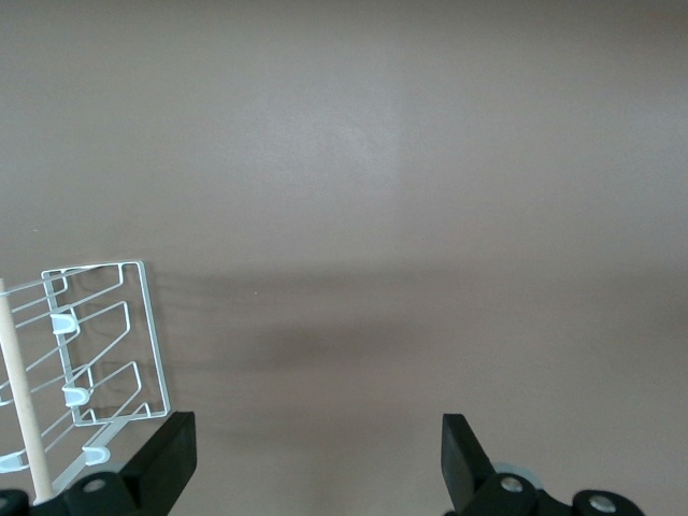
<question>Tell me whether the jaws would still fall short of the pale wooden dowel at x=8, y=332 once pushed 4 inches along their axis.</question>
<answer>yes</answer>
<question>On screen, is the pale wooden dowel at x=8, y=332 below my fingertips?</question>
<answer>no</answer>
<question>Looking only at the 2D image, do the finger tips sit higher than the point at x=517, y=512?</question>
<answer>yes</answer>
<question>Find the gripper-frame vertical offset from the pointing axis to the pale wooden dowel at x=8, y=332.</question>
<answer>down 1.1 inches</answer>
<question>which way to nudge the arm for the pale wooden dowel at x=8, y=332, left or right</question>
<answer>left</answer>
